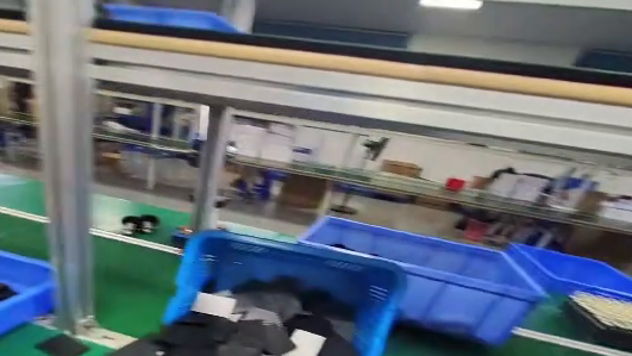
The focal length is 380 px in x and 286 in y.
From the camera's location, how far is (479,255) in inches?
39.80

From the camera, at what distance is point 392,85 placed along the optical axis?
0.385m

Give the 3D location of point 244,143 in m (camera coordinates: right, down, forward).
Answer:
(-0.747, -0.451, 4.190)

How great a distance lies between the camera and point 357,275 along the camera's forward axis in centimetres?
62.1

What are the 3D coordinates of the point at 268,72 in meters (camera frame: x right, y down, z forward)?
(-0.048, -0.120, 0.402)

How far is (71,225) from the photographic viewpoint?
1.446 ft

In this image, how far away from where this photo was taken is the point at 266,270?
658mm

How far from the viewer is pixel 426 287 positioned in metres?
0.727

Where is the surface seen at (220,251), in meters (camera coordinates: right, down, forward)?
(-0.173, 0.171, 0.668)

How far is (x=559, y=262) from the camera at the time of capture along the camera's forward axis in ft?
4.803

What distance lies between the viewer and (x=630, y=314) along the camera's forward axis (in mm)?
944

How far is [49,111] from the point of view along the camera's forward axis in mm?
410
